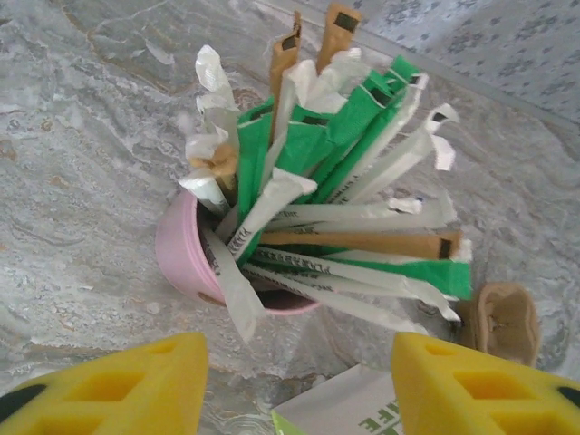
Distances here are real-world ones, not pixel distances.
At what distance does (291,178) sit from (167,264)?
0.187m

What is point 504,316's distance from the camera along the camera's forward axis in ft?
1.491

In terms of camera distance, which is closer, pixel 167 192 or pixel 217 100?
pixel 217 100

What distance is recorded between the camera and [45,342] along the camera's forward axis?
0.262 m

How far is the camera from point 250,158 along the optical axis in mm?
136

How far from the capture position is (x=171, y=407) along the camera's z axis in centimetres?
6.9

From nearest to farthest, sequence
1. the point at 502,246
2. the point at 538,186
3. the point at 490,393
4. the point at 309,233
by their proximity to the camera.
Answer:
1. the point at 490,393
2. the point at 309,233
3. the point at 502,246
4. the point at 538,186

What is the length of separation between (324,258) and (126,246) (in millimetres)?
186

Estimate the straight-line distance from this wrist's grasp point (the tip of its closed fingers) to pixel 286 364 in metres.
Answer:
0.271

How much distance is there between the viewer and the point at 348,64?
0.465ft

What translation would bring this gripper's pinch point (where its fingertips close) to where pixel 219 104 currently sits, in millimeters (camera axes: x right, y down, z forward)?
(-28, -76, 35)

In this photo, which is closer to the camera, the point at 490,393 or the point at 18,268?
the point at 490,393

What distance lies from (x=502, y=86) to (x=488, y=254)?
0.305 m

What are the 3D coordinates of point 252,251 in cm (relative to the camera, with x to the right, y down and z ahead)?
(-2.6, 2.1, 22.1)

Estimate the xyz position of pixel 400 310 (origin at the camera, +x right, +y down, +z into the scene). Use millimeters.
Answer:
(123, 108, 413)

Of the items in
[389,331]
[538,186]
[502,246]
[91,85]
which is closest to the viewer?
[91,85]

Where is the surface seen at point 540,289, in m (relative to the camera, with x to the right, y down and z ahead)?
(0.378, 0.110, 0.540)

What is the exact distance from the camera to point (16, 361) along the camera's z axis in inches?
9.95

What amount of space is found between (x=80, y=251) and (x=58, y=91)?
13.6cm

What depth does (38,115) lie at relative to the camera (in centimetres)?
28.5

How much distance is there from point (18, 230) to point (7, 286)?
4.2 cm

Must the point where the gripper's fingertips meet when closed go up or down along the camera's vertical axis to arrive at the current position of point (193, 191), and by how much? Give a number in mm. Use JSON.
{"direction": "up", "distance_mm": 47}

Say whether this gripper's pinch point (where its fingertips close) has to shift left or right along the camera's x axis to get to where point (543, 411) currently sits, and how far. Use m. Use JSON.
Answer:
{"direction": "right", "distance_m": 0.039}

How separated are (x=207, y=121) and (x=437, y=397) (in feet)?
0.356

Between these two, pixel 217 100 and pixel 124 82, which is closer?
pixel 217 100

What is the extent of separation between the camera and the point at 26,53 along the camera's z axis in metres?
0.289

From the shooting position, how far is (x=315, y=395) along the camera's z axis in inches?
13.01
